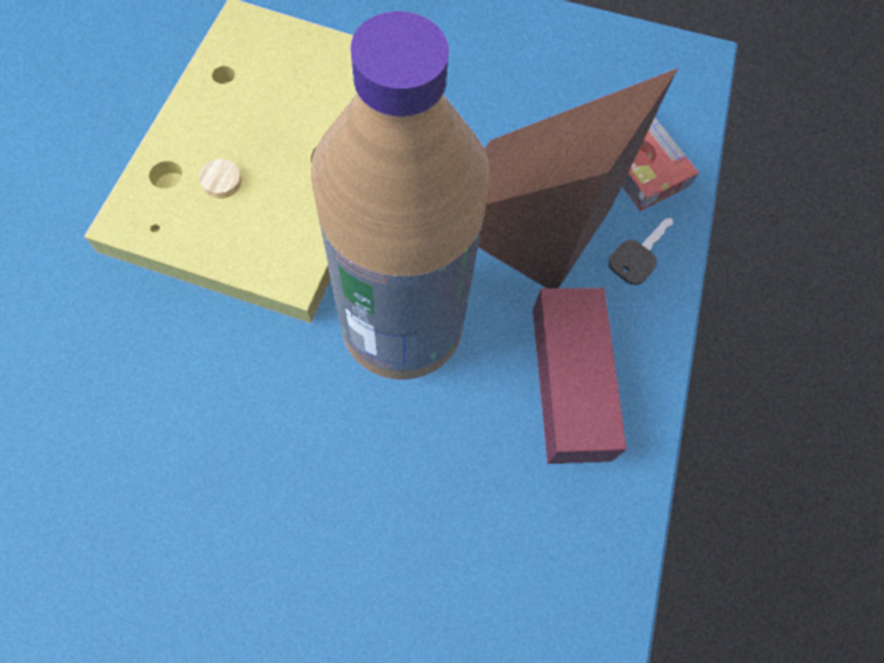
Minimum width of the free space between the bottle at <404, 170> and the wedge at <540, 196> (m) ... 0.031 metres
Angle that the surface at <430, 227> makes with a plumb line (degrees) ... 27 deg
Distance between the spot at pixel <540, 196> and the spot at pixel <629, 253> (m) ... 0.102 metres
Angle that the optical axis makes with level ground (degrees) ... 68 deg
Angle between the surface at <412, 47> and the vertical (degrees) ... 90 deg
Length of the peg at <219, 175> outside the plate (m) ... 0.006 metres
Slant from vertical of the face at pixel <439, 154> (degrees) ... 27 deg
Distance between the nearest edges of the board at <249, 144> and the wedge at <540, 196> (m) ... 0.040 metres
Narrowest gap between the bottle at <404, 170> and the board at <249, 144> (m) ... 0.013 metres
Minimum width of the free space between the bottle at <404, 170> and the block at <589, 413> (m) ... 0.040 metres
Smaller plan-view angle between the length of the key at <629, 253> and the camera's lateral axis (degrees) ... 48 deg
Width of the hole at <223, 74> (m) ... 0.014 metres
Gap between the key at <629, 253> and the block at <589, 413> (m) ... 0.028 metres
